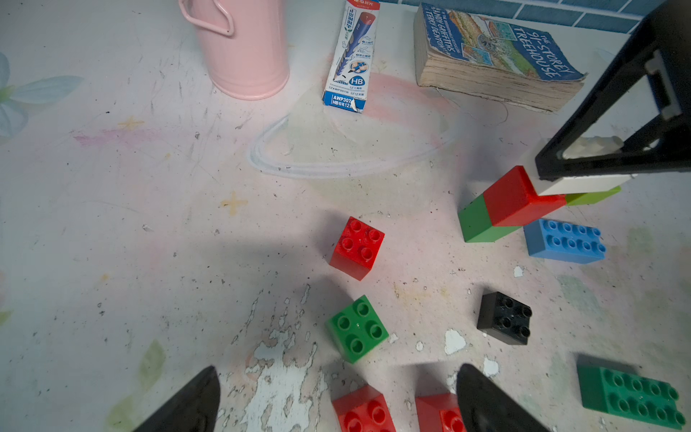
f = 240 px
From the lens, the blue long brick @ <565, 241> is about 23.5 centimetres away.
distance from the spot at pixel <488, 281> to the blue long brick @ <565, 241> is roughly 8.3 centimetres
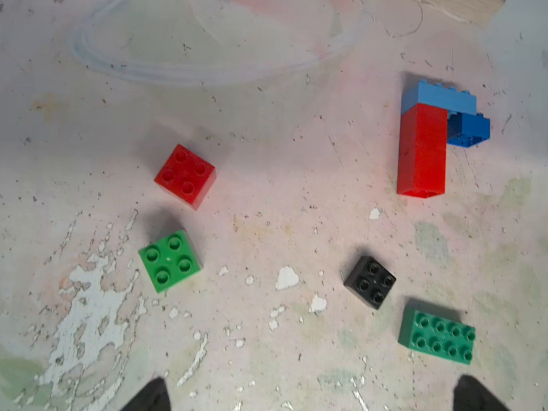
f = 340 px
From the lens, the spot at pixel <208, 228> is about 29.3 centimetres away.
distance from the red square @ <184, 175> to the green square @ <169, 260> is roughly 5.8 centimetres
